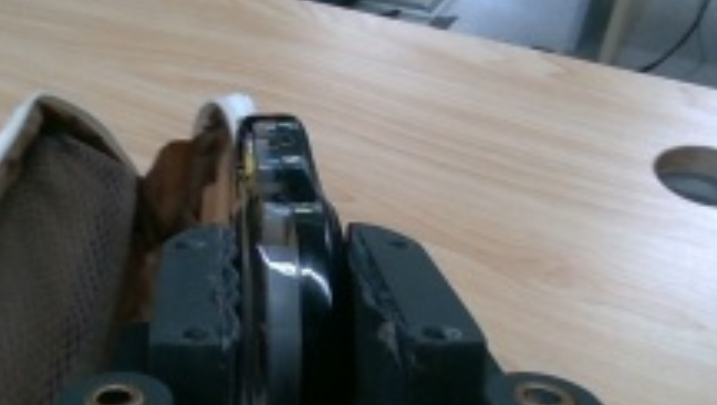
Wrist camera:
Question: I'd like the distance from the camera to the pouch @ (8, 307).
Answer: Maybe 21.2 cm.

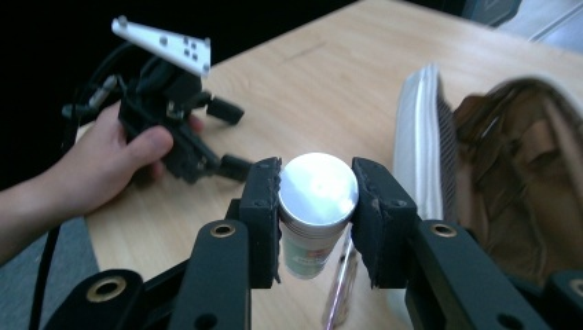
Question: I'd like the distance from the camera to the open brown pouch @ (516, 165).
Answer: Maybe 21.1 cm.

